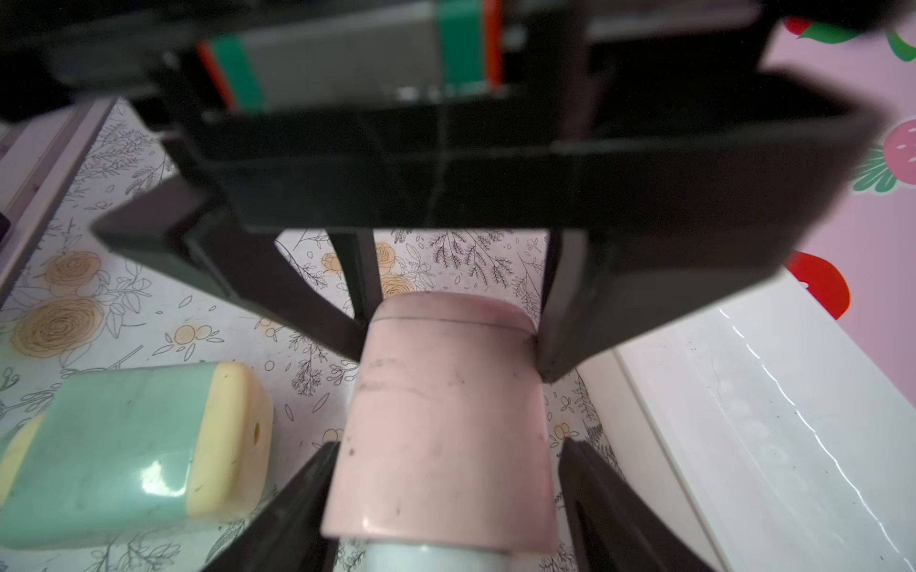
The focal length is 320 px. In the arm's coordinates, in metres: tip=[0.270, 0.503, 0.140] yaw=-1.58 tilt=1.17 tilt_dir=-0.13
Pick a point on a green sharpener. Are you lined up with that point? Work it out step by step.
Green sharpener: pixel (133, 456)
Going straight down, the gripper lands at: (454, 463)
Error right in the picture: about -0.103 m
Error up in the picture: about 0.004 m
Picture right, in the arm's axes = (cos(yaw), sin(yaw)) = (cos(-1.58), sin(-1.58)) = (-0.009, -1.000)
Picture up, in the arm's axes = (-sin(yaw), cos(yaw)) = (1.000, -0.009)
Move = error right * picture right + error up * picture up = -0.103 * (-0.009, -1.000) + 0.004 * (1.000, -0.009) = (0.005, 0.103) m
Goal = tip + move = (0.270, 0.503) + (0.005, 0.103) = (0.275, 0.606) m
Distance to move = sqrt(0.005^2 + 0.103^2) = 0.103 m
Lined up (within 0.02 m)? 0.103 >= 0.02, so no
